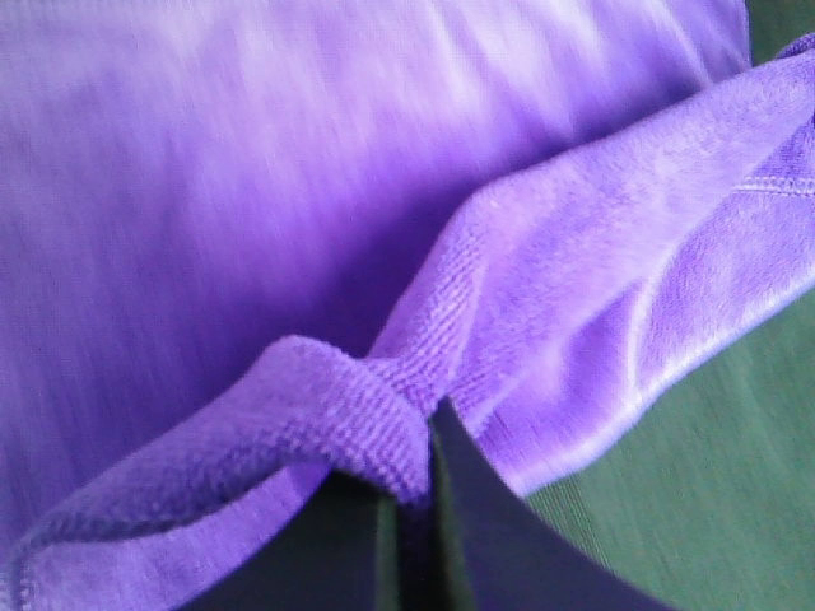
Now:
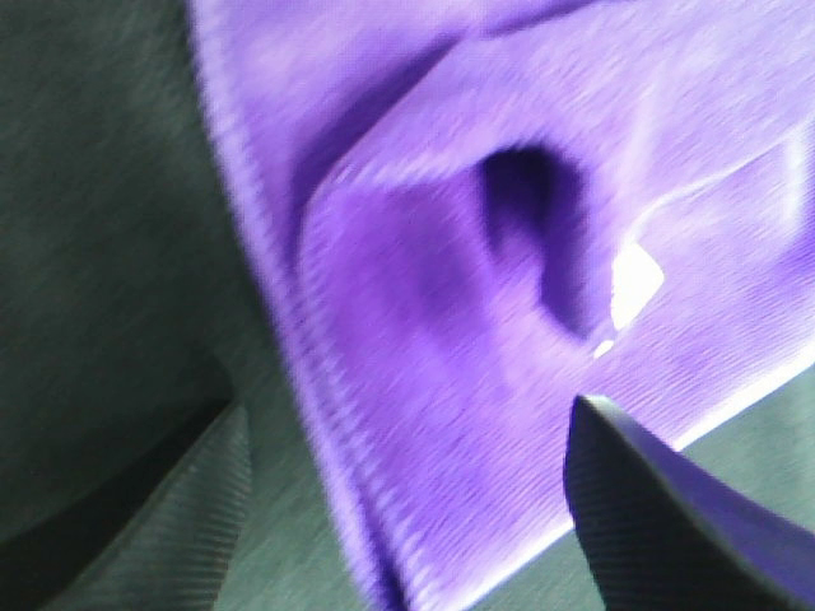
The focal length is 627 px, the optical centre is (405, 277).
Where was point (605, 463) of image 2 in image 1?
on the gripper
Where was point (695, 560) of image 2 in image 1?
on the gripper
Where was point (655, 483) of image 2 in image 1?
on the gripper
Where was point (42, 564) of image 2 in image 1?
on the gripper
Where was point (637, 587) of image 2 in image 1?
on the gripper
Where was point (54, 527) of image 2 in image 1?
on the gripper
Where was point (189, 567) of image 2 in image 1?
on the gripper
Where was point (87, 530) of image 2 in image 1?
on the gripper
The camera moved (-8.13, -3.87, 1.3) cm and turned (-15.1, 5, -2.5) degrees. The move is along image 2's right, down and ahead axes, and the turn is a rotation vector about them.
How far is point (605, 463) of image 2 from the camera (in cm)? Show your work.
Same point in image 1: it moves with the camera, so can't triangulate
Estimated depth ≈ 10.1 cm
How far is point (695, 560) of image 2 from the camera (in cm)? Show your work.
Same point in image 1: it moves with the camera, so can't triangulate
Estimated depth ≈ 7.4 cm
